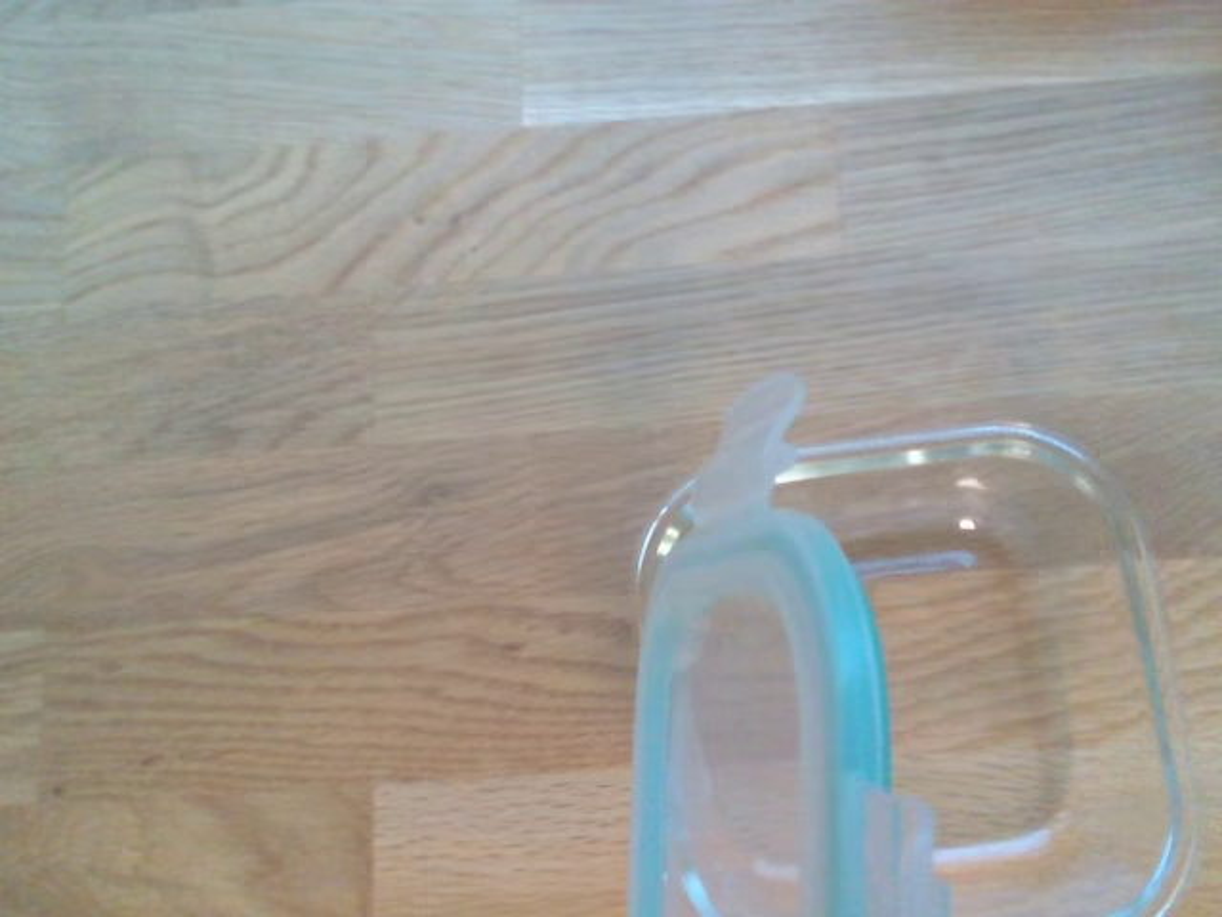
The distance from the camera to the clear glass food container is 33.8 cm.
